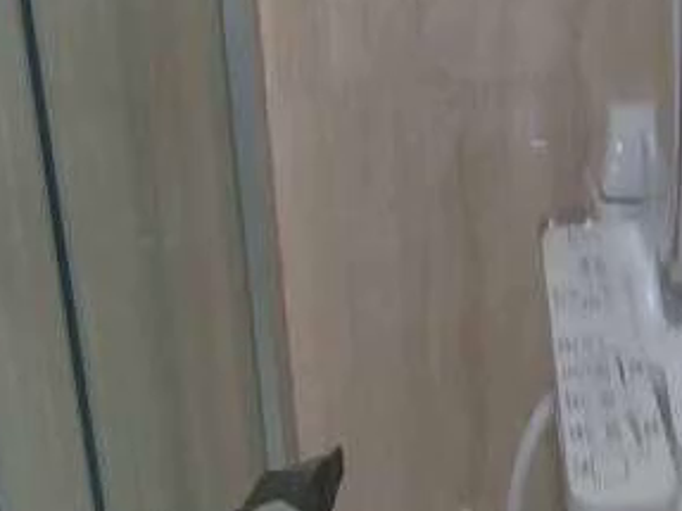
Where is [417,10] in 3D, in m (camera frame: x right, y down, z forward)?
(0.086, -0.209, 0.874)

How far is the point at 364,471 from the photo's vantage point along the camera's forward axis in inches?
37.57

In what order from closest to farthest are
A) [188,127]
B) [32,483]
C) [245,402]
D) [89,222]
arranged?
[32,483], [89,222], [188,127], [245,402]

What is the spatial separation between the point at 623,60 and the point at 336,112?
33.6 centimetres

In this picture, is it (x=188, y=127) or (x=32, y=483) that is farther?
(x=188, y=127)

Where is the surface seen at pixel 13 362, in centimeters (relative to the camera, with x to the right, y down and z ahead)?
(-19.5, 4.8, 51.8)

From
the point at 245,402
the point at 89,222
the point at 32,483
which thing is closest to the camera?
the point at 32,483

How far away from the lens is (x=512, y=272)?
0.89 meters

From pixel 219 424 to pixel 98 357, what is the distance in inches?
11.21

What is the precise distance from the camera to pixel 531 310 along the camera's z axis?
89.3cm

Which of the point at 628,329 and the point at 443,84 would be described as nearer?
the point at 628,329

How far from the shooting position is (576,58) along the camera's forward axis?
2.792ft

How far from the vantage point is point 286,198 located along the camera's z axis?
93.8cm

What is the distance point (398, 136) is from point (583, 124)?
0.709 feet

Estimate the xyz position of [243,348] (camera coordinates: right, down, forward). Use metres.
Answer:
(-0.107, 0.078, 0.921)

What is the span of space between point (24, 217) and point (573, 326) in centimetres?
36.9

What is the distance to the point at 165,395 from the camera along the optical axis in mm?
756

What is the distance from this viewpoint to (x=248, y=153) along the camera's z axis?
0.92m

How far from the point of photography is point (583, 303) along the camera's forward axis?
0.58 metres

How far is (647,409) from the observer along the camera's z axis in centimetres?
47.0

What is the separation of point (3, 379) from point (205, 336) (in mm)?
352

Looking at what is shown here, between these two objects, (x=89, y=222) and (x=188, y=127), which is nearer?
(x=89, y=222)

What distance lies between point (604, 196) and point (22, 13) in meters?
0.48
